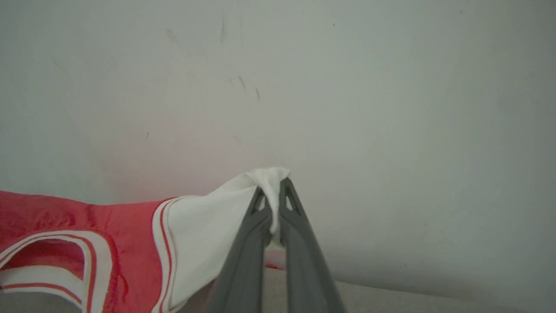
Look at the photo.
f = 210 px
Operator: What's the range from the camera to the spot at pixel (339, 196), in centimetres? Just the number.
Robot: 31.1
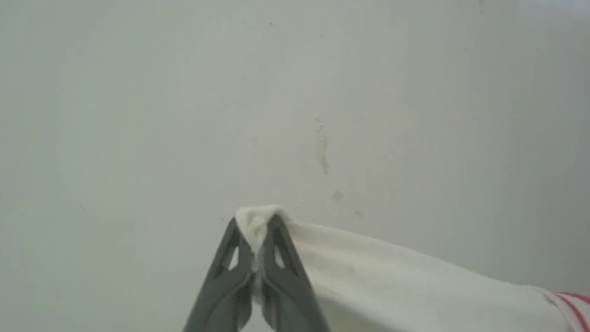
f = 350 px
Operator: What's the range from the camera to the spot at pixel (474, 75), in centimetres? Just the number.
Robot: 60.4
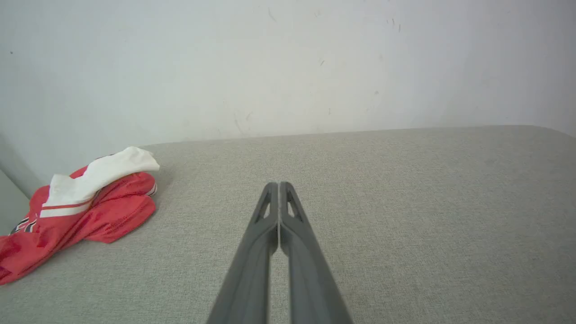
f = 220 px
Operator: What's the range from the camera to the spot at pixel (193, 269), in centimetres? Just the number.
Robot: 24.2
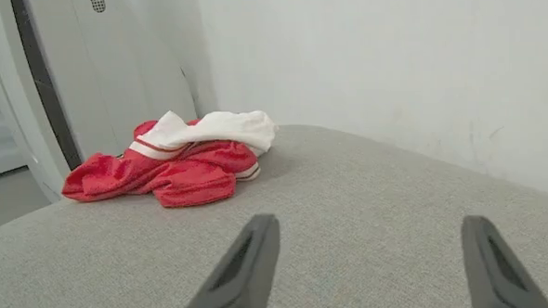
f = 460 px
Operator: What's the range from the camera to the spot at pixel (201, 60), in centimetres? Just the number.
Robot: 126.6
